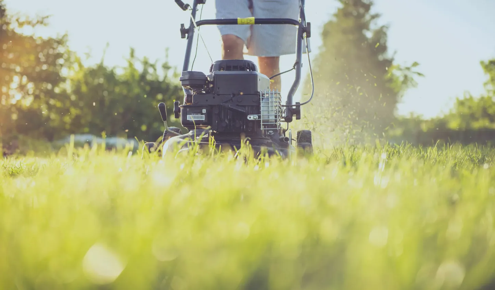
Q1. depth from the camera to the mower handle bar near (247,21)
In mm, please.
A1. roughly 2358 millimeters

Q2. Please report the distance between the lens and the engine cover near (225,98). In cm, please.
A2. roughly 220.0 centimeters

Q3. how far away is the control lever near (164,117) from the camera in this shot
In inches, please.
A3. roughly 93.8 inches

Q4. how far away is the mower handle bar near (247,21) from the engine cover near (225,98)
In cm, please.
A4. roughly 33.6 centimeters

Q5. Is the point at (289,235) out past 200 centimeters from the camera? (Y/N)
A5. N

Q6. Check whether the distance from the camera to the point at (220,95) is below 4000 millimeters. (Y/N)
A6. Y

